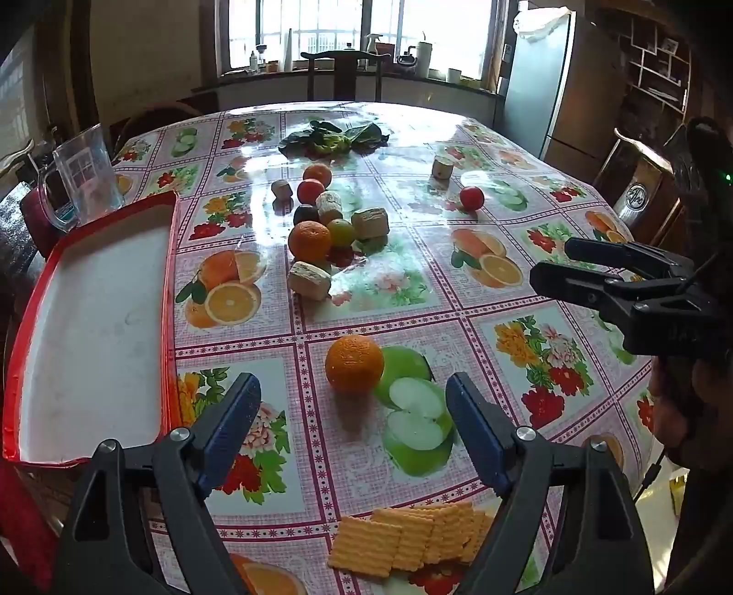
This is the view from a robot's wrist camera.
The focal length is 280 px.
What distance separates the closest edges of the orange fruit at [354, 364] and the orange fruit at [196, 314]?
0.10 metres
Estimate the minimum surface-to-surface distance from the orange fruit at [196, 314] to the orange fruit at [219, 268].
0.02 metres
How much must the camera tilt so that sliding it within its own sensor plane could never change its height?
41°
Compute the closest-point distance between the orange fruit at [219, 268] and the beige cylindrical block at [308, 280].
0.05 metres
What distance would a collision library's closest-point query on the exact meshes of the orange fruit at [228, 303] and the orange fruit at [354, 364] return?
0.08 metres
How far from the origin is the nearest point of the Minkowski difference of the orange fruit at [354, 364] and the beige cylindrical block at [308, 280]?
0.05 metres
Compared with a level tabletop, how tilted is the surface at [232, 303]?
1°
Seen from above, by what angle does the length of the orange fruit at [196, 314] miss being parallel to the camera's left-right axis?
32°
